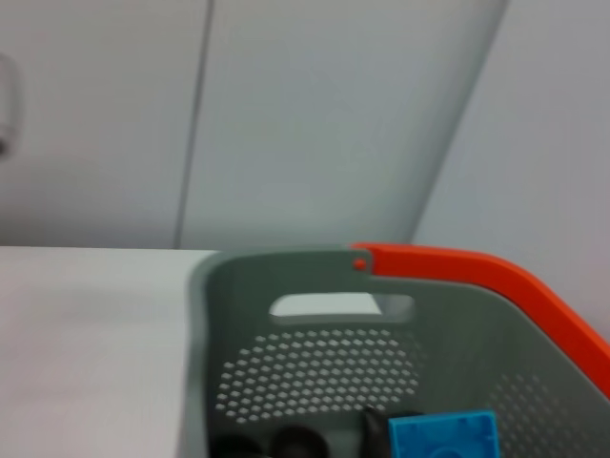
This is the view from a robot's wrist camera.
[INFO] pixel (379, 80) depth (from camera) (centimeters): 63.6
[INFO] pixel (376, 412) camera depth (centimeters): 47.6
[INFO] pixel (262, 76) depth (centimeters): 60.3
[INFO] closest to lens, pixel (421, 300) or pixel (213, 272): pixel (213, 272)
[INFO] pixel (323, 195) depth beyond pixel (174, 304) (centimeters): 11.4
